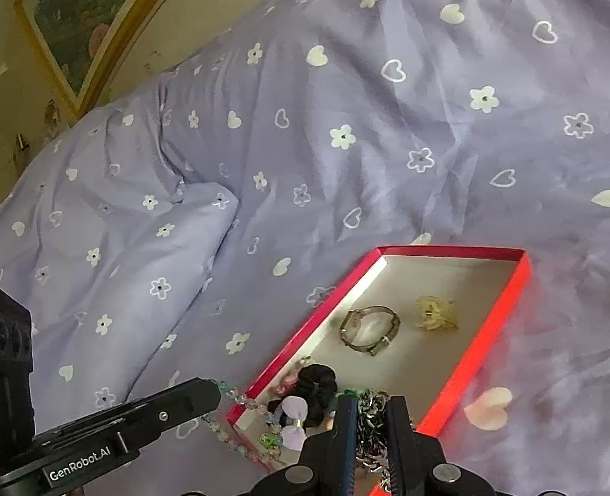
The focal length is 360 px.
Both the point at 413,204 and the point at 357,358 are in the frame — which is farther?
the point at 413,204

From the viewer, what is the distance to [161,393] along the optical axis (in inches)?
6.96

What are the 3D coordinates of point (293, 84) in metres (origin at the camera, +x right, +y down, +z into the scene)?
(-0.030, -0.293, 0.590)

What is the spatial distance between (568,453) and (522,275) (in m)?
0.170

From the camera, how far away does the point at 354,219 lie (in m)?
0.555

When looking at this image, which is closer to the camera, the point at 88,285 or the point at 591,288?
the point at 591,288

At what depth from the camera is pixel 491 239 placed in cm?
35.4

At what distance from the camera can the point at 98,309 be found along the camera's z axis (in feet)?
2.141

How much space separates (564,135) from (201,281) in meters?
0.719

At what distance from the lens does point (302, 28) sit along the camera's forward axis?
21.29 inches

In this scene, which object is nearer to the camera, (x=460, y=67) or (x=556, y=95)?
(x=556, y=95)

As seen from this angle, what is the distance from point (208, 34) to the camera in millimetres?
880

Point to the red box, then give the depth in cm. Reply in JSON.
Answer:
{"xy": [498, 322], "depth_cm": 25.4}

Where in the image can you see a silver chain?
[372, 437]

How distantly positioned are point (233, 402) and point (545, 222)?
1.350ft

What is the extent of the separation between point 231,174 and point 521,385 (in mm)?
741

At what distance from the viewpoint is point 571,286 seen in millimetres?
239

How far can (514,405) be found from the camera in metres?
0.195

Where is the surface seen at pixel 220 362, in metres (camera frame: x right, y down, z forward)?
(-0.127, 0.161, 0.489)
